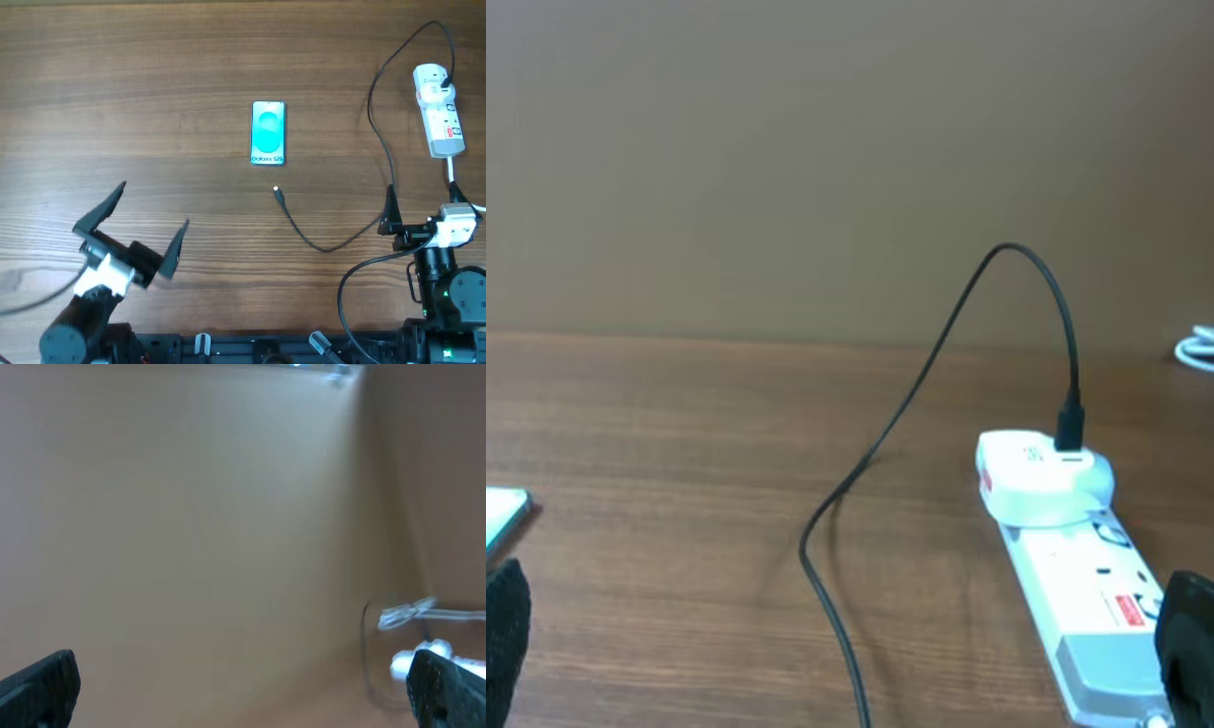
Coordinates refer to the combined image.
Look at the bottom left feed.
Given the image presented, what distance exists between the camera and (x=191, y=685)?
0.673m

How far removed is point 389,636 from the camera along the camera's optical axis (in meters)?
0.794

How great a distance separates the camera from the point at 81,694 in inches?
22.91

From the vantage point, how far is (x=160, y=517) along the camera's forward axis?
25.77 inches

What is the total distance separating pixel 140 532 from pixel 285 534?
0.331 metres

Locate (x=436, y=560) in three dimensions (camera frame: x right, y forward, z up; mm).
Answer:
(576, 1002, -44)

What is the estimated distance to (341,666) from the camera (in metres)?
0.702

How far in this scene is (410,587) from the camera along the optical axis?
99.5 centimetres

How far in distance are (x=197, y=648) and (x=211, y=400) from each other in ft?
1.687

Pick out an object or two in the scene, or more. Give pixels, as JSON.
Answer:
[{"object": "socket", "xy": [482, 668]}]

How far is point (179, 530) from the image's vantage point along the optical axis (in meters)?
0.671

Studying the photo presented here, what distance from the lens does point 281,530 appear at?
78.8 cm

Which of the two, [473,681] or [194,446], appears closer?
[473,681]

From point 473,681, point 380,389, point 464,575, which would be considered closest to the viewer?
point 473,681

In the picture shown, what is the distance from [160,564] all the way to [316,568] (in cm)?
38.4

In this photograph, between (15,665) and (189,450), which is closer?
(15,665)

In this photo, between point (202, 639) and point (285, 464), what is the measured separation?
437 millimetres

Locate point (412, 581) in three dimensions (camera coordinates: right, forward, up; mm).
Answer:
(502, 1001, -106)
